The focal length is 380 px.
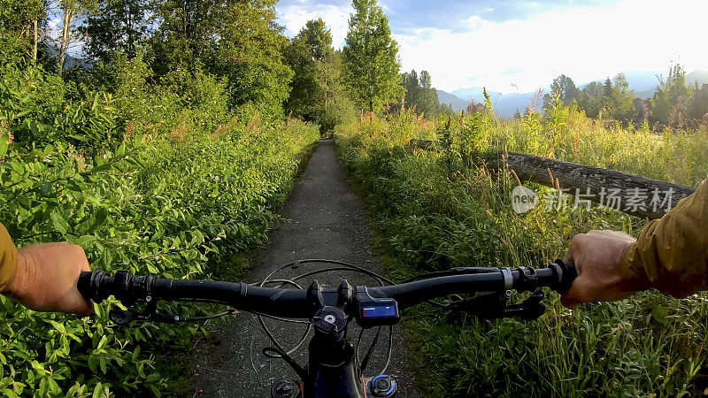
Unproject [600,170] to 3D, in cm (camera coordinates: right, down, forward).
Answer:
(275, -32, 427)

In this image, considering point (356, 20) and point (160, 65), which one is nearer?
point (160, 65)

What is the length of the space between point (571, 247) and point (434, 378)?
8.57ft

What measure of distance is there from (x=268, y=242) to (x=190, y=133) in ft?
8.94

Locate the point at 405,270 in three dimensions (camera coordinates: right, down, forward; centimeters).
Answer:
(71, 98, 528)

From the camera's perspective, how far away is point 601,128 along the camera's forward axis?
8383 millimetres

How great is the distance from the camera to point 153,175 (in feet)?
15.1

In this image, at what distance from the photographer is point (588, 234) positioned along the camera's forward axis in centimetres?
113

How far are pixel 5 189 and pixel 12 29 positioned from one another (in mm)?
14036

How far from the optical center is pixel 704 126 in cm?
735

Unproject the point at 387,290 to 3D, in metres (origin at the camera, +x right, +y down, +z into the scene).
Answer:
(0.10, 0.28, 1.16)

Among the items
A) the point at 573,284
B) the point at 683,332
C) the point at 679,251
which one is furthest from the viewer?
the point at 683,332

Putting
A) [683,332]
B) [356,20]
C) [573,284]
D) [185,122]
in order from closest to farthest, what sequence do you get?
[573,284], [683,332], [185,122], [356,20]

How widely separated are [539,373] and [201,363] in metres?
2.94

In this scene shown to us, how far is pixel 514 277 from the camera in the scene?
117 cm

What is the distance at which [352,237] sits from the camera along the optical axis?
7.15 metres

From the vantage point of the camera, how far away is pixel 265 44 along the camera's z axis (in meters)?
23.0

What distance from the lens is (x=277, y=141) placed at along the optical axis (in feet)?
41.4

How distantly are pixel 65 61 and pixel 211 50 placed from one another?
6.40 m

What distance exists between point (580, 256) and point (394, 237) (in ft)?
16.6

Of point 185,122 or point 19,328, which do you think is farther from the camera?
point 185,122

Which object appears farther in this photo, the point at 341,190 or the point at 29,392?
the point at 341,190

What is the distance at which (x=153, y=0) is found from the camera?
2105cm
